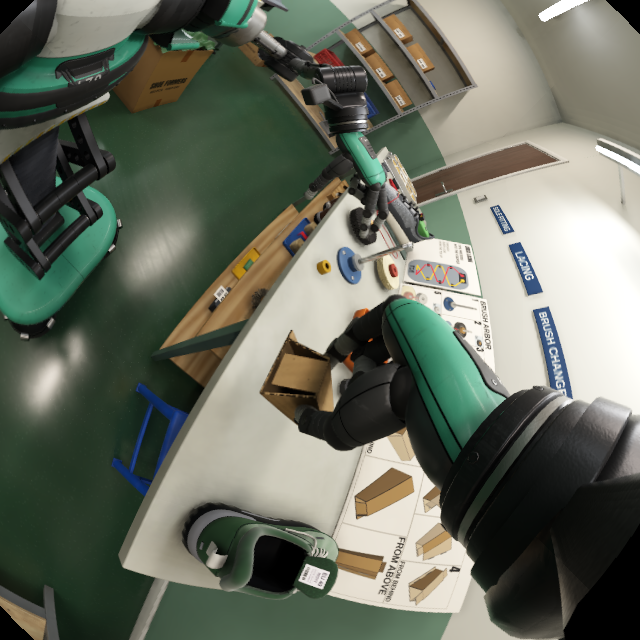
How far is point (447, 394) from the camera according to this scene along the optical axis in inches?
2.90

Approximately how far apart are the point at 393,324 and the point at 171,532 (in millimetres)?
325

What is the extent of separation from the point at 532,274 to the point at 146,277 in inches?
61.31

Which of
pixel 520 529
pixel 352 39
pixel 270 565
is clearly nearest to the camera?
pixel 520 529

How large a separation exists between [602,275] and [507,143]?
2242 mm

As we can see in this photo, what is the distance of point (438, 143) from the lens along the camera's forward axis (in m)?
2.303

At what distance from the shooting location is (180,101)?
3.654ft

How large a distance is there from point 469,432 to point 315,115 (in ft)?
10.544

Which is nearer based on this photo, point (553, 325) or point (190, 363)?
point (553, 325)

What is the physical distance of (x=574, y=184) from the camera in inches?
31.21

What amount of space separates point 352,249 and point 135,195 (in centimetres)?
110.3

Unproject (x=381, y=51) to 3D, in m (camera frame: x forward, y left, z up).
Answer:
(1.667, -0.673, 2.938)

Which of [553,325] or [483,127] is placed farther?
[483,127]

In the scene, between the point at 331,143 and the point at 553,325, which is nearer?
the point at 553,325

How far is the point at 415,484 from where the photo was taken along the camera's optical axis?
0.421 meters

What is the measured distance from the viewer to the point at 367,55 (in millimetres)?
1633

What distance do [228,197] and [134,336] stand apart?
0.970m

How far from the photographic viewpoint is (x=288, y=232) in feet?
3.203

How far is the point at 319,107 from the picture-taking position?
2.412m

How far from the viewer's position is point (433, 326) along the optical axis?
0.338 ft

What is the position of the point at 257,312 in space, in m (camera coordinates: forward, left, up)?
(0.380, 0.094, 0.011)

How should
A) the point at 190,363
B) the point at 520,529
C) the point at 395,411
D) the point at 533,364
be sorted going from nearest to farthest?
the point at 520,529
the point at 395,411
the point at 533,364
the point at 190,363

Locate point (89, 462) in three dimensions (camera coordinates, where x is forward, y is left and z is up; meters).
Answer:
(0.597, 0.883, -0.546)
